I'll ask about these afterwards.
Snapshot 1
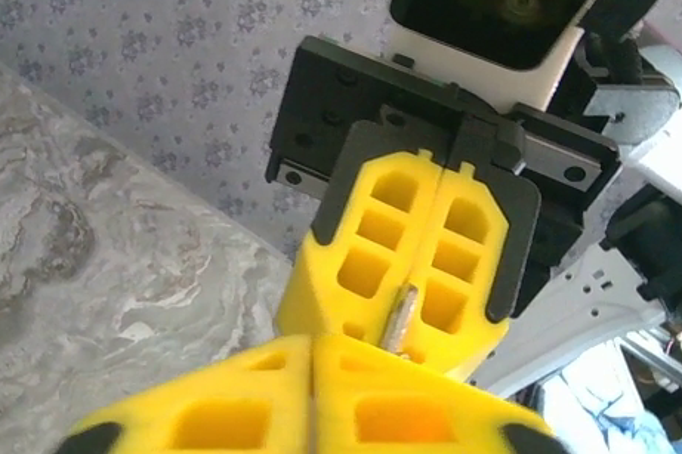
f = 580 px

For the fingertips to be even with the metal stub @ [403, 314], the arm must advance 2.7 centimetres.
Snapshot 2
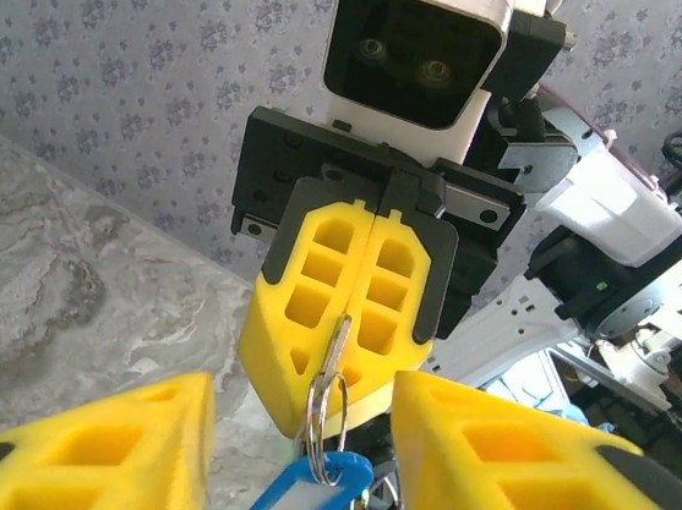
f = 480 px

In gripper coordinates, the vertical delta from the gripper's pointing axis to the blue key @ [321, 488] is 3.6 centimetres down.
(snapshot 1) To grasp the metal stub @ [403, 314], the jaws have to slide right.
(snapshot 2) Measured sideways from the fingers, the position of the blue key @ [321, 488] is 0.5 centimetres right.
